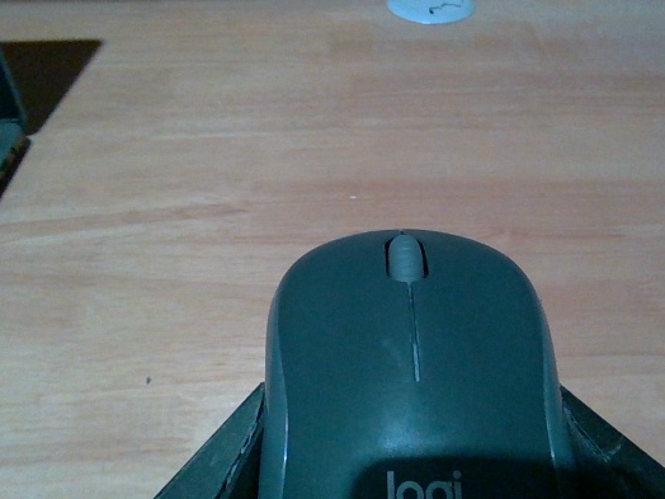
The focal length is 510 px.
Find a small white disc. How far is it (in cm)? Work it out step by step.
Position in the image: (429, 1)
Edges: (387, 5), (474, 5)
Apparent size = 474 - 387 = 87 px
Real size ~ 6.6 cm
Distance from the camera = focal length * real size / apparent size = 510 * 6.6 / 87 = 38.7 cm
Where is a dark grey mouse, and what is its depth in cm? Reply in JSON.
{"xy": [413, 413], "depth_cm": 7.7}
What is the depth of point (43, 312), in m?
0.196
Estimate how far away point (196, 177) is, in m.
0.250
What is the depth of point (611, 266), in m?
0.215
